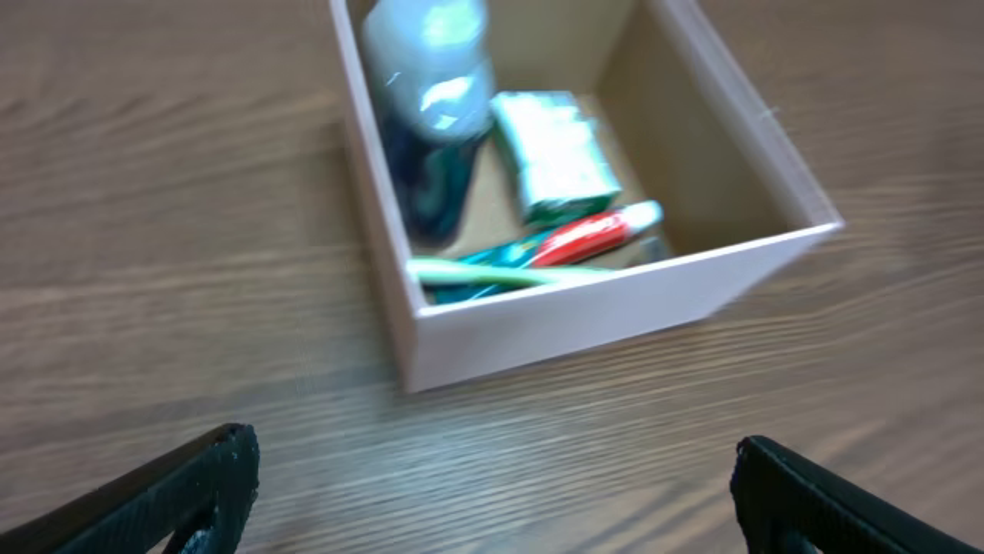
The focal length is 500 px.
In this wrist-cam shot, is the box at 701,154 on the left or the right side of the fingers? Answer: right
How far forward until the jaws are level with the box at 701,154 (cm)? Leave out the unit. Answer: 21.2
